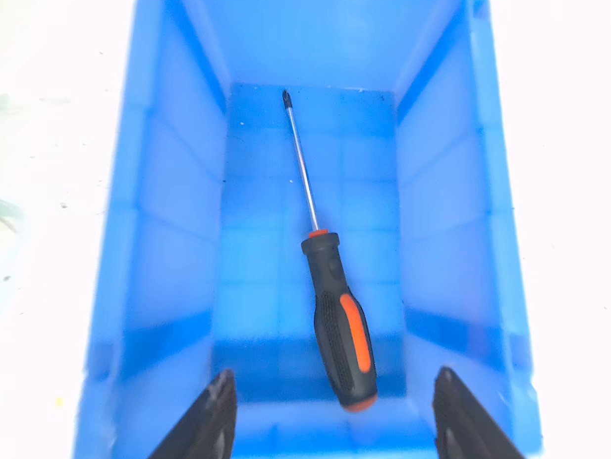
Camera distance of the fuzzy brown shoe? fuzzy brown shoe not found
Camera-to-point (414, 38) range? 19.1cm
Where in the image do you see a screwdriver, and how far from the camera (in cm)? (339, 320), 20.1cm
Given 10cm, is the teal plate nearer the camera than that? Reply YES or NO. teal plate not found
